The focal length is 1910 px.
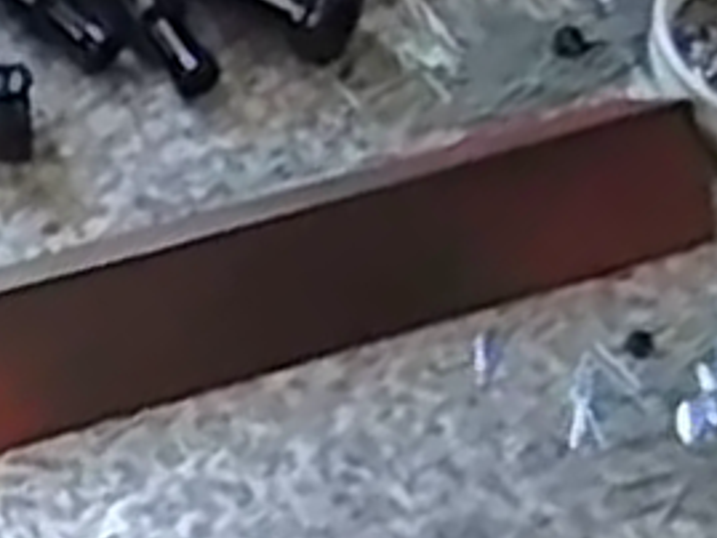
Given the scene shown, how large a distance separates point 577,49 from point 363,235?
101mm

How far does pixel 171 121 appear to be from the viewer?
501 millimetres

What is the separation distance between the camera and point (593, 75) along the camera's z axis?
0.53 meters

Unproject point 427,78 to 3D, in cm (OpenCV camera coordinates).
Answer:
(1.8, -5.1, 51.8)

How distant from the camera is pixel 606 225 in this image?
48.9cm

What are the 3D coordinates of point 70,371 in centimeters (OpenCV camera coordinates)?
(-6.7, 2.4, 44.0)

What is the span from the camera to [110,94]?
0.51m

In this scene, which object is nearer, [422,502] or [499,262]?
[422,502]

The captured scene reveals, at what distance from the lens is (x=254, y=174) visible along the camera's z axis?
0.49 meters

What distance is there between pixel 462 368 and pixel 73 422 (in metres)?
0.09

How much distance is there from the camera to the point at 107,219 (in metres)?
0.48

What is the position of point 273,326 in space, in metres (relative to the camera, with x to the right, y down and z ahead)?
(-0.020, 0.014, 0.459)

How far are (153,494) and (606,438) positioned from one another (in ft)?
0.35

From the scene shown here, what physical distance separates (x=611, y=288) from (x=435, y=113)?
69mm

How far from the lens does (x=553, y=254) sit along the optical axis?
483mm

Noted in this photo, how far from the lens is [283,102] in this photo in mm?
511

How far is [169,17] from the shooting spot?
505mm

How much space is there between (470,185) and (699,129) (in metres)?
0.06

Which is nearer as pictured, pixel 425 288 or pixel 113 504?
pixel 113 504

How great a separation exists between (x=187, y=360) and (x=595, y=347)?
0.10 metres
